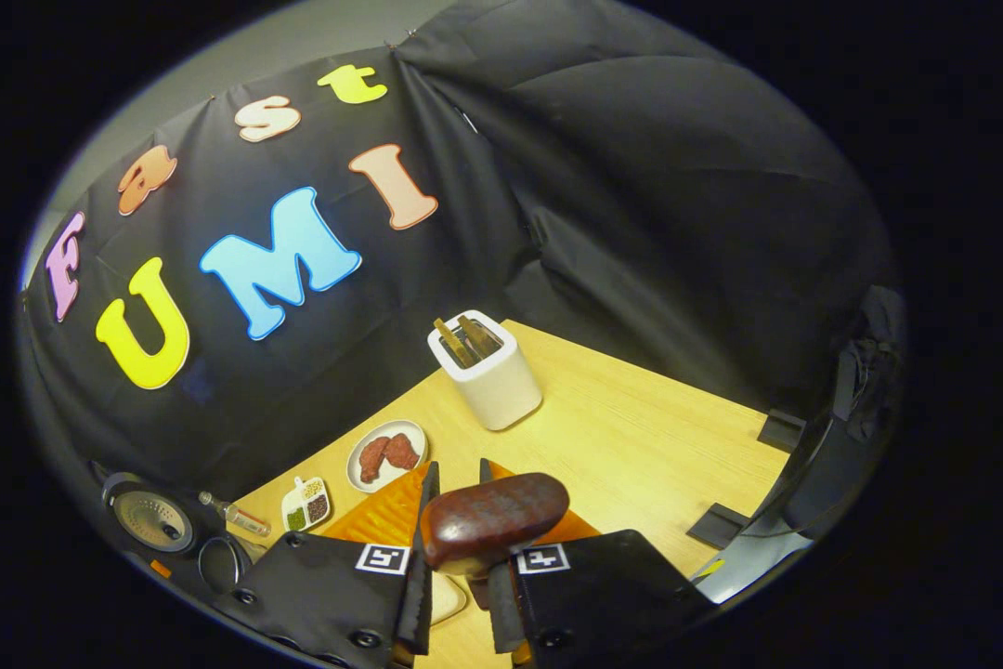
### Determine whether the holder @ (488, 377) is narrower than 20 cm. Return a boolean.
True

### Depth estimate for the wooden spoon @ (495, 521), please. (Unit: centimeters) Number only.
6.4

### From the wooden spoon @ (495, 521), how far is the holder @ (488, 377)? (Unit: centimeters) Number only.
39.8

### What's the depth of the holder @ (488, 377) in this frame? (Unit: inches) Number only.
18.1

